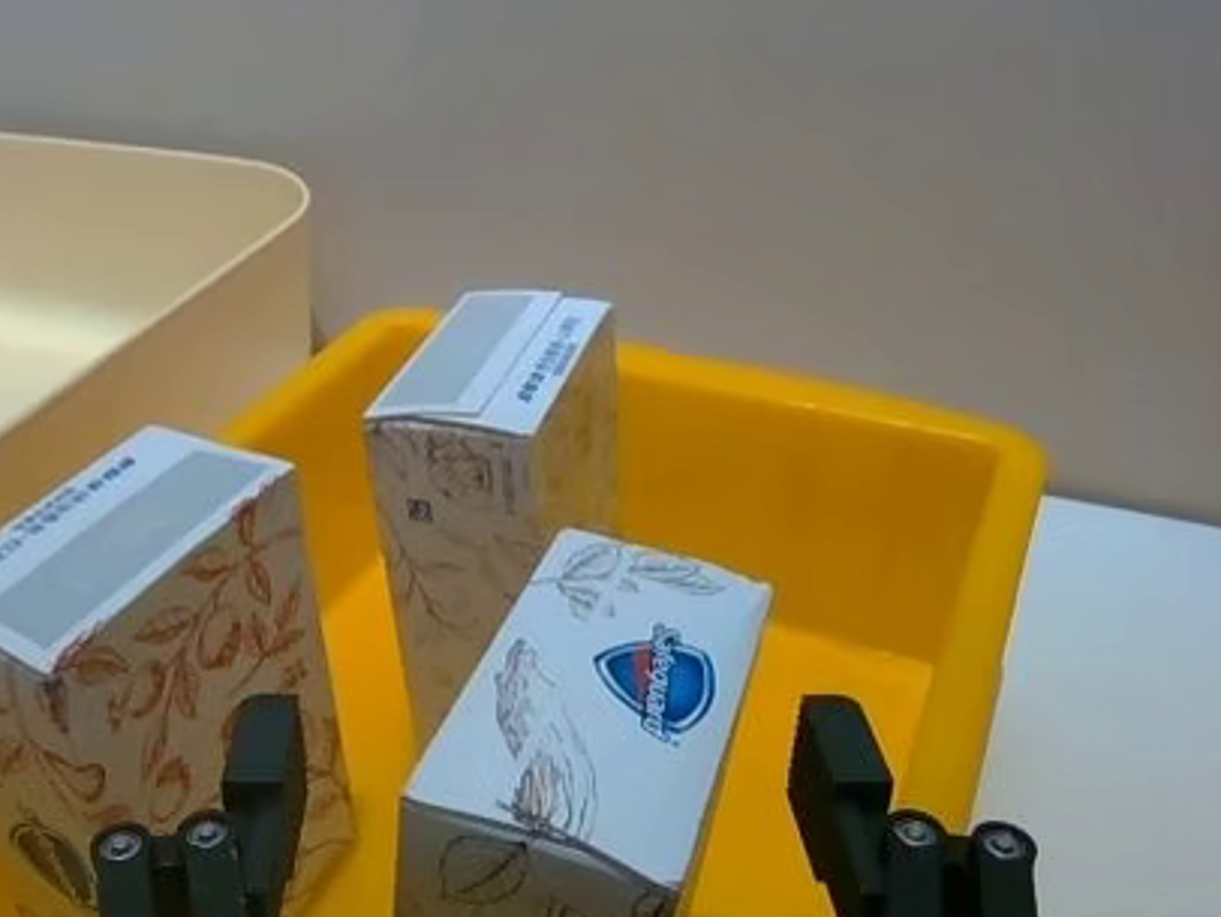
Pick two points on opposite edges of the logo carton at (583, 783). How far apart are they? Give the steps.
Real span ≈ 3.5 cm
Opposite edges: (429, 740), (707, 819)
Span in the image = √((707 − 429)² + (819 − 740)²) = 289 px
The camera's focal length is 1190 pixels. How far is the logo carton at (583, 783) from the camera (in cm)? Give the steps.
Depth = focal length × real span ÷ span in the image = 1190 × 3.5 ÷ 289 = 14.4 cm
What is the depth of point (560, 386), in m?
0.228
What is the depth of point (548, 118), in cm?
38.3
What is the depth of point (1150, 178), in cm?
32.2
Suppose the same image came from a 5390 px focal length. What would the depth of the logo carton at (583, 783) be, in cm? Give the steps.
Depth = focal length × real span ÷ span in the image = 5390 × 3.5 ÷ 289 = 65.3 cm
